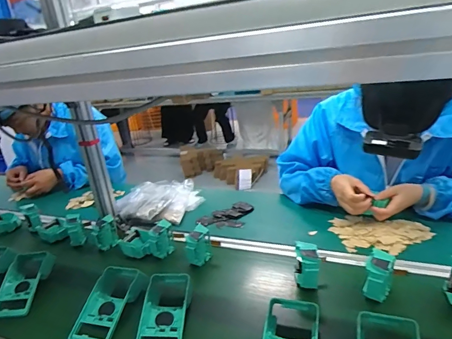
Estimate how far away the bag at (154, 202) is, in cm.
105.0
